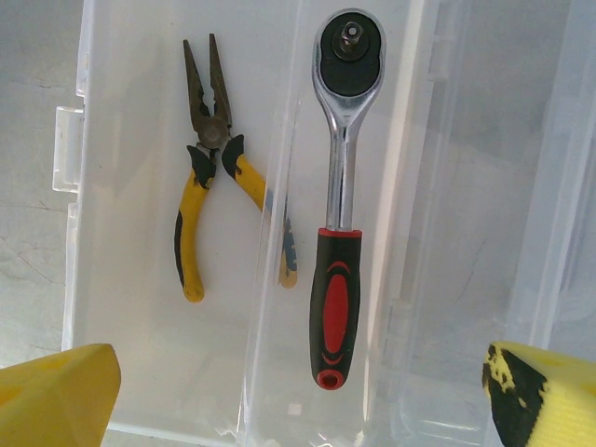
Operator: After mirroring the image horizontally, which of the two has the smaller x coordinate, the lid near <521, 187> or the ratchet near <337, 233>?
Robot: The lid
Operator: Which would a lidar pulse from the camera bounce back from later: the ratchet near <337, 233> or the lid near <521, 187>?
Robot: The lid
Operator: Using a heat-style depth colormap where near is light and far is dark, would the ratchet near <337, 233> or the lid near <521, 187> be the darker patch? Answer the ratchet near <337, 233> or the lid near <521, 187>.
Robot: The lid
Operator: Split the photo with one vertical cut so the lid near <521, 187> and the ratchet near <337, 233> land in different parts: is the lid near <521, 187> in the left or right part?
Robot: Right
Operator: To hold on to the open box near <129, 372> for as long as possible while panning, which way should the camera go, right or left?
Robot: Left
